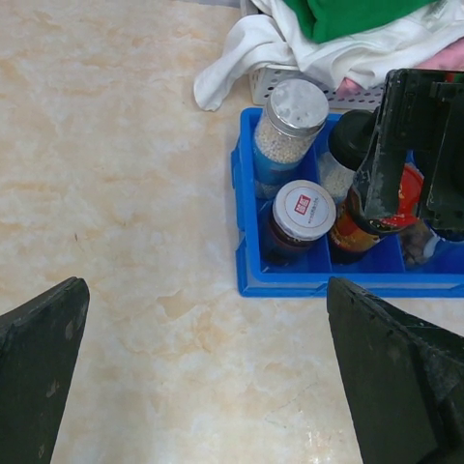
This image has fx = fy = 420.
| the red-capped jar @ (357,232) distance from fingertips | 31 cm |
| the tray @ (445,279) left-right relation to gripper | right |
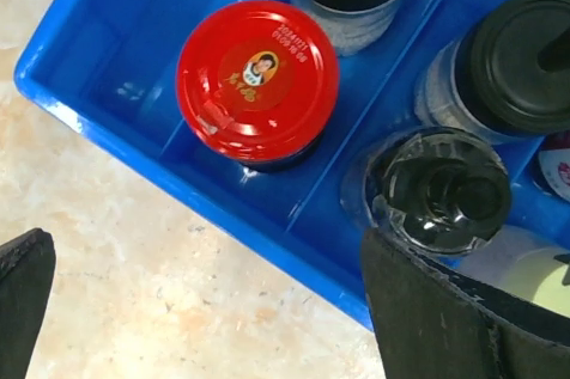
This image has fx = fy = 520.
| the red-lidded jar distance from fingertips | 8 cm |
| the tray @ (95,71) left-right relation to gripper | left |
